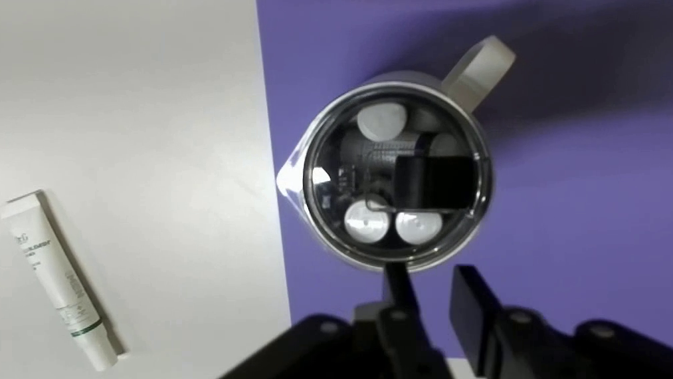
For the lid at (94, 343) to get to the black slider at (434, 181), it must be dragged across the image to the right.
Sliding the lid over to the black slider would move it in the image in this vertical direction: up.
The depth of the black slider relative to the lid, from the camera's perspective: closer.
